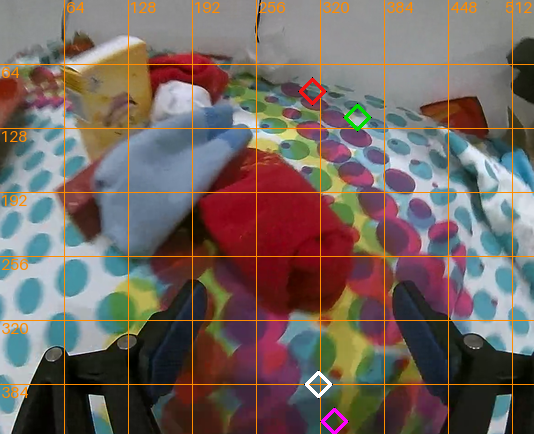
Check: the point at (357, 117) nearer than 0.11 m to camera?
nope
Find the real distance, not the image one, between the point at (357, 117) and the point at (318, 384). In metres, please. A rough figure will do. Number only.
0.24
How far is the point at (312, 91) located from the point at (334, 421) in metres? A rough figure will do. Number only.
0.29
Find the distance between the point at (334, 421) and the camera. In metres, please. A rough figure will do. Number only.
0.10
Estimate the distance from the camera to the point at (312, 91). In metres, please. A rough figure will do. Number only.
0.28
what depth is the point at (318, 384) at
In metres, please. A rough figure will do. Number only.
0.12
